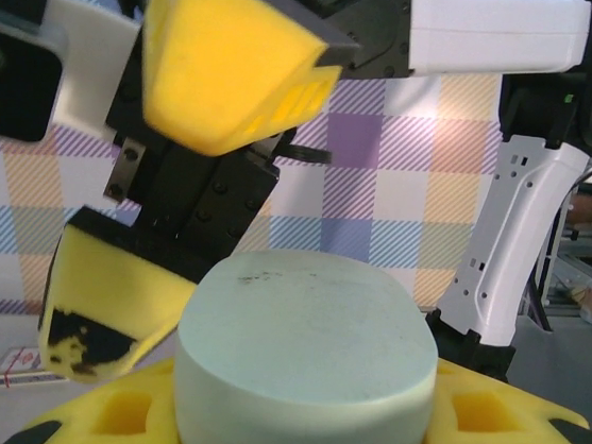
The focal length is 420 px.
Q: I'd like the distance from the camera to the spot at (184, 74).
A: 7.6 cm.
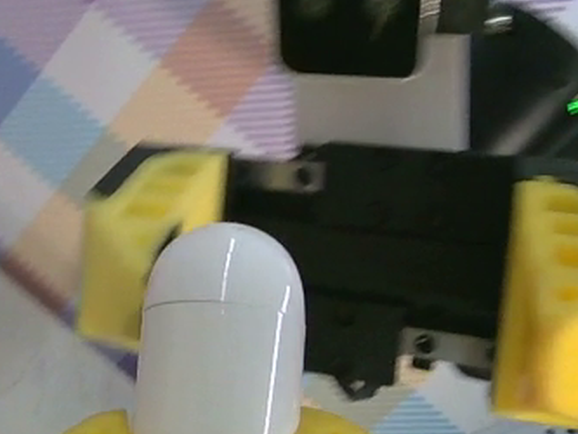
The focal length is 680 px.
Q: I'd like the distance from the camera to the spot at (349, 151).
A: 19.6 cm.
